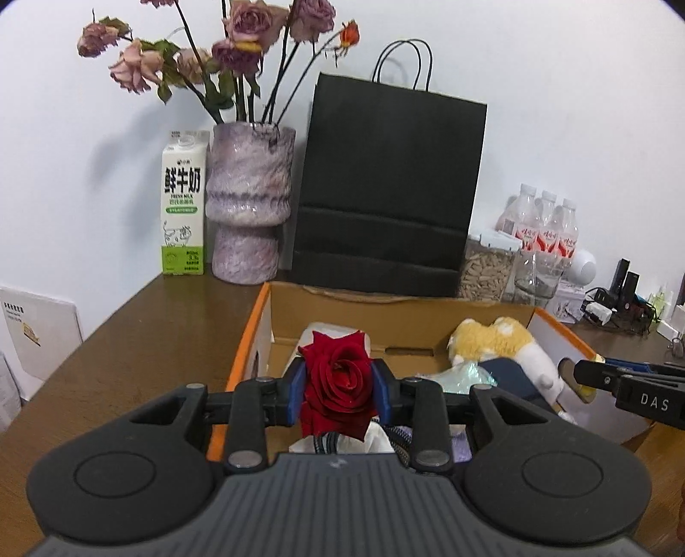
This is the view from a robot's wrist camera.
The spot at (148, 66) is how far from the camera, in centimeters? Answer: The spot at (148, 66) sits about 26.7 cm away.
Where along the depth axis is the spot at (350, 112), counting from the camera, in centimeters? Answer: That's 40.1 cm.
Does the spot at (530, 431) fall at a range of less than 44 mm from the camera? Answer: No.
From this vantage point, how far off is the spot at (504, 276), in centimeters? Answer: 49.7 cm from the camera.
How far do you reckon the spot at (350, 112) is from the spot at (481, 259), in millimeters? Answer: Close to 304 mm.
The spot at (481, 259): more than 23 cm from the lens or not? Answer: Yes.
